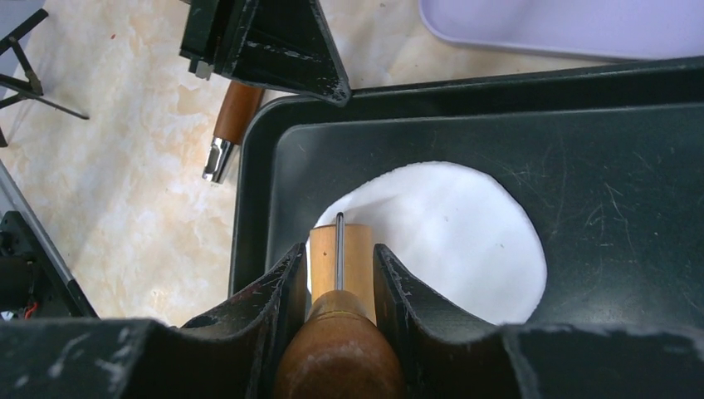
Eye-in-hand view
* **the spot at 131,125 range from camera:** 37.5cm
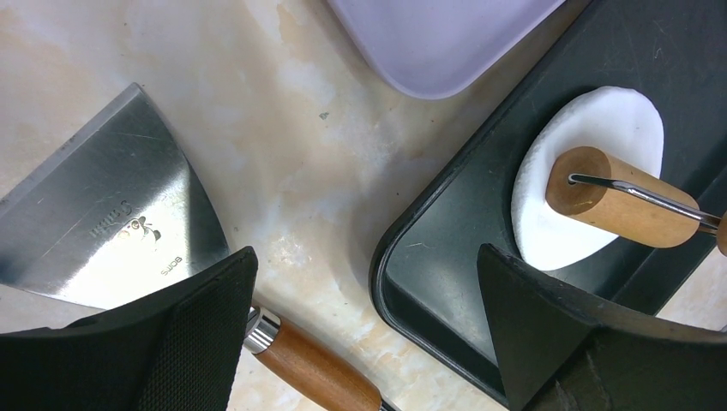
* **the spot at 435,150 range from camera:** 19.3cm
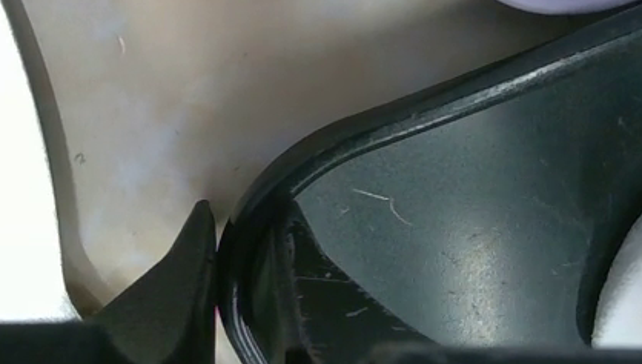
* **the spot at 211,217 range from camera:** 14.2cm
